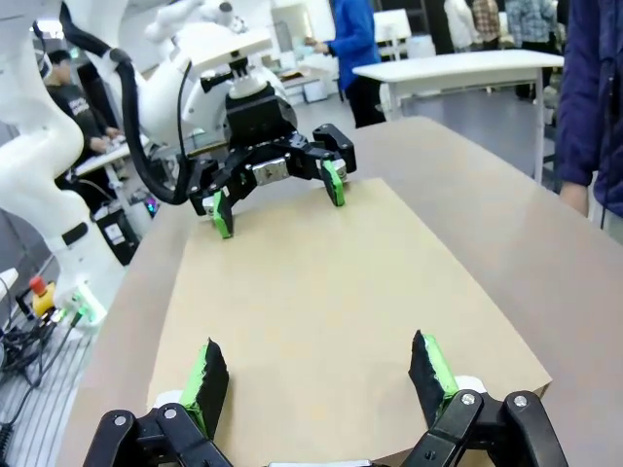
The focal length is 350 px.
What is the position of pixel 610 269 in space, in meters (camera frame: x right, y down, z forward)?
(0.292, 0.027, 0.256)

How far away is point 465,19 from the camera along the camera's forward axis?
4.07m

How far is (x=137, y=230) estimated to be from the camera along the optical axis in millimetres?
1984

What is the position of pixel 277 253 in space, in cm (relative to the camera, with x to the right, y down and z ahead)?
(-2.3, 0.8, 24.4)

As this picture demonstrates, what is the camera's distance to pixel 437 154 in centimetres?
55.7

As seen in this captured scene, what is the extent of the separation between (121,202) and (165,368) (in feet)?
6.87

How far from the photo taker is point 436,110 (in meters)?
3.79

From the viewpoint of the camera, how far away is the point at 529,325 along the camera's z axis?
0.24m

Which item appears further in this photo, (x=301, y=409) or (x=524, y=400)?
(x=301, y=409)

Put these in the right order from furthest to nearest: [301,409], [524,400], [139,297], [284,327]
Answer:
1. [139,297]
2. [284,327]
3. [301,409]
4. [524,400]

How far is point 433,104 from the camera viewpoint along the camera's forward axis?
400.4 cm

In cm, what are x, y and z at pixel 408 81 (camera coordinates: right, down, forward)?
(42.0, -69.7, 139.4)

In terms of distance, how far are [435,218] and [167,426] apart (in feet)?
1.23

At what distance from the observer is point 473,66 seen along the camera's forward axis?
1.35 metres

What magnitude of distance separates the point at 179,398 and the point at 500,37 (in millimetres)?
5395

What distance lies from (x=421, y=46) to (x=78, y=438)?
16.495 feet

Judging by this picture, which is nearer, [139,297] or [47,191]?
[139,297]

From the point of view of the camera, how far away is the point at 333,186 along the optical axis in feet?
0.90

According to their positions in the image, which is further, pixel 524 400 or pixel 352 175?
pixel 352 175

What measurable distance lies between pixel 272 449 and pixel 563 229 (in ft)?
1.22

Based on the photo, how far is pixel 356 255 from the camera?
0.727 feet

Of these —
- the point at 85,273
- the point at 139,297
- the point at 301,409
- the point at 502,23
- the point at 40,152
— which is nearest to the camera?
the point at 301,409

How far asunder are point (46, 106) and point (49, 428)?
1.845ft
